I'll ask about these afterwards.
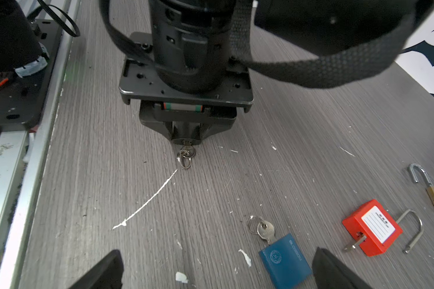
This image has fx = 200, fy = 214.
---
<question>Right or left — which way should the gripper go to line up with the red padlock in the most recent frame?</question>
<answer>Right</answer>
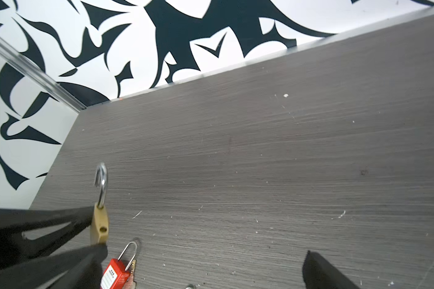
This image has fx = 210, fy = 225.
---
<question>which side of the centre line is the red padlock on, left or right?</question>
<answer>Left</answer>
